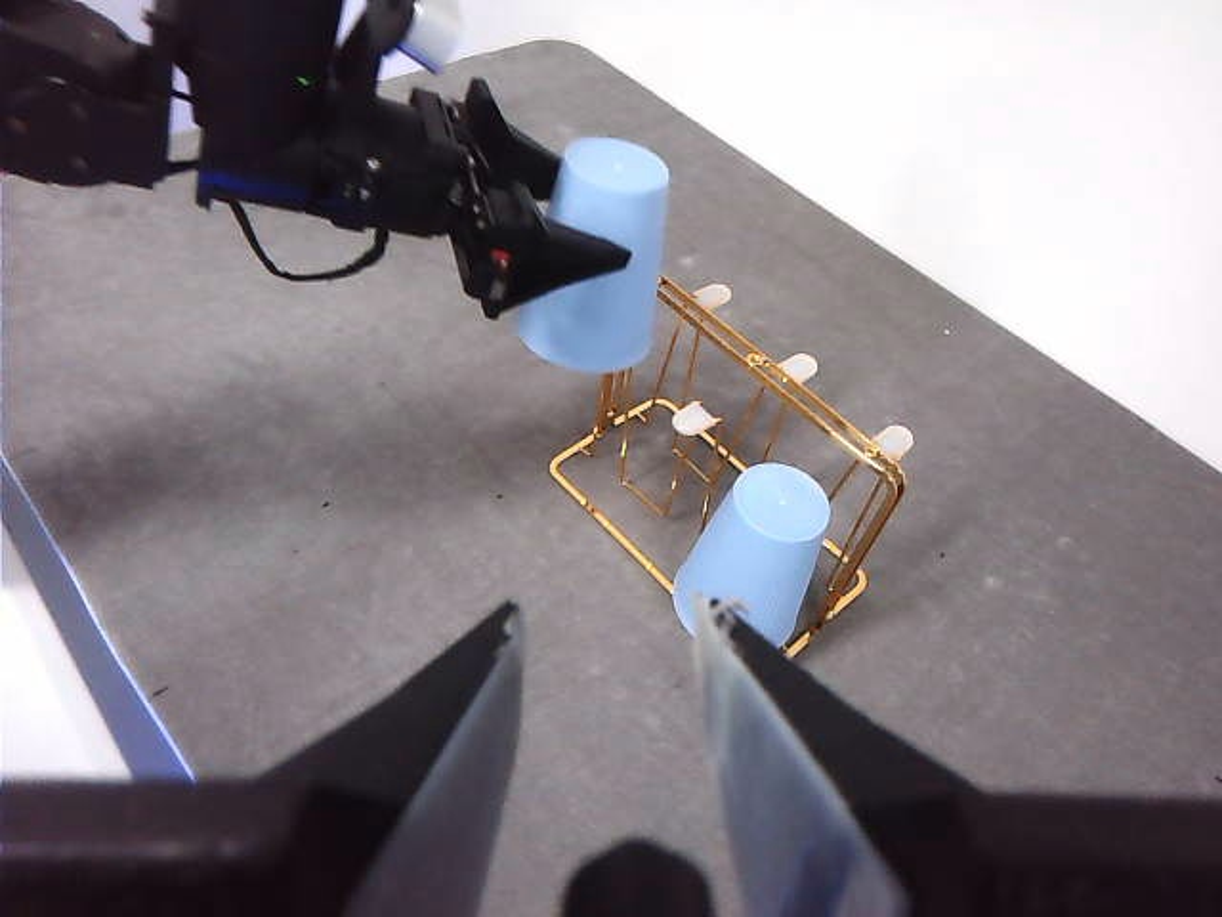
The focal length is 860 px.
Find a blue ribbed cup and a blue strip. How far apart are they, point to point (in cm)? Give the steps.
Blue ribbed cup: pixel (592, 325), depth ≈ 48.6 cm
Blue strip: pixel (149, 753), depth ≈ 48.9 cm
Offset across the image ≈ 34.8 cm
Depth offset = 48.9 − 48.6 = 0.3 cm
Total distance = √(offset across the image² + depth offset²) = √(34.8² + 0.3²) = 34.8 cm
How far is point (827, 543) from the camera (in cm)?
64.1
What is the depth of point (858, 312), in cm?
83.0
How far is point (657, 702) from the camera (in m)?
0.55
